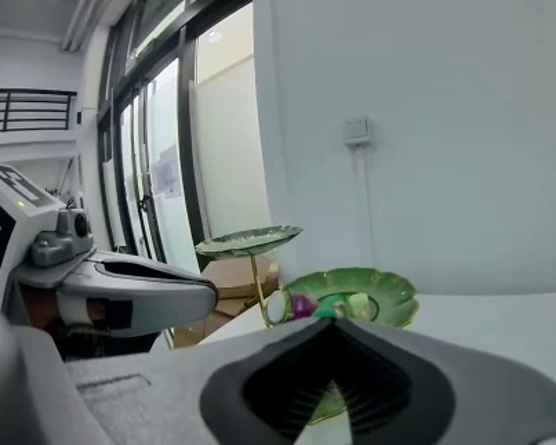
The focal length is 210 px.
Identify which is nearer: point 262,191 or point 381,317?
point 381,317

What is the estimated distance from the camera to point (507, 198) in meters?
0.365

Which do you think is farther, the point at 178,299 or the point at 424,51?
the point at 424,51

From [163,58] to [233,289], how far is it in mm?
2181

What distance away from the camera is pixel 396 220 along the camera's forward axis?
0.571m

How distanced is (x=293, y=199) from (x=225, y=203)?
79.7 cm

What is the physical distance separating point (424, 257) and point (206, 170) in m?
1.462

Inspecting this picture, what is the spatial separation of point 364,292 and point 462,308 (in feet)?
1.073

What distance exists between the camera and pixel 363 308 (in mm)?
227

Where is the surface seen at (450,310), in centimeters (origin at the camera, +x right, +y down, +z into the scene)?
(40.1, 22.0, 37.0)

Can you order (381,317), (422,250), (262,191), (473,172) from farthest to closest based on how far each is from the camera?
(262,191) > (422,250) > (473,172) > (381,317)

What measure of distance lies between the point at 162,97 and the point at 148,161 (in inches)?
23.87

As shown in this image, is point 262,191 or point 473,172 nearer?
point 473,172

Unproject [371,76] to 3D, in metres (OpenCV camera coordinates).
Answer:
(0.272, -0.464, 0.526)

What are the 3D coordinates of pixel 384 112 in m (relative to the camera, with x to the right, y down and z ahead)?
(0.309, -0.340, 0.531)

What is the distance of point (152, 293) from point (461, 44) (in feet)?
2.798

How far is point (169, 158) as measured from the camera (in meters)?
1.702

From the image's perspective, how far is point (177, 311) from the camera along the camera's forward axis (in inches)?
5.14

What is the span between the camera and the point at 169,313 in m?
0.127

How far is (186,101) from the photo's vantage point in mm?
1471

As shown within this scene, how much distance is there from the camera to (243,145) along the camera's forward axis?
1262 mm

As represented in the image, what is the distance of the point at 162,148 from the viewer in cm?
175.9

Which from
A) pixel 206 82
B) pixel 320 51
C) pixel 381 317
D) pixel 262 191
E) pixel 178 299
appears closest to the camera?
pixel 178 299
